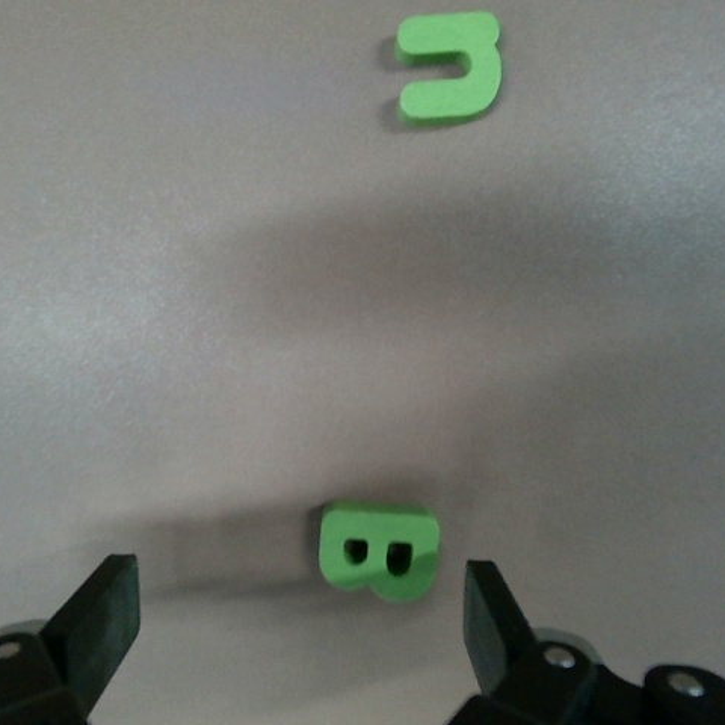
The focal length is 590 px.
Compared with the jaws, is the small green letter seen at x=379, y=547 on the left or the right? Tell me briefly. Right, I think.
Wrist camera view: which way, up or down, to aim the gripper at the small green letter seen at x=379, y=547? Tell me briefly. Up, in the image.
